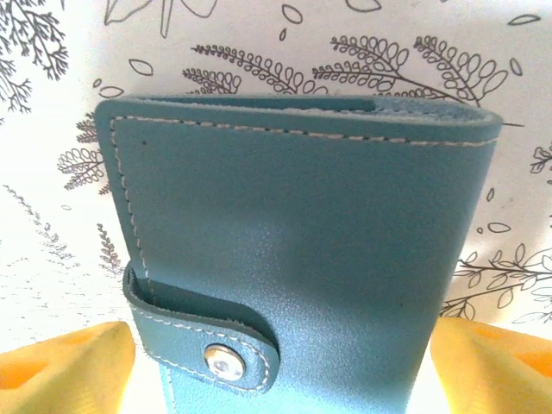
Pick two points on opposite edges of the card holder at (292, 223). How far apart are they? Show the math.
True size ≈ 6.7 cm
Edge pixels: (129, 254), (459, 254)
Apparent size = 459 − 129 = 330 px
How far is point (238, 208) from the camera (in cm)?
6.2
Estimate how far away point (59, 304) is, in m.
0.119
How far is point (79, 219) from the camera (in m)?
0.098
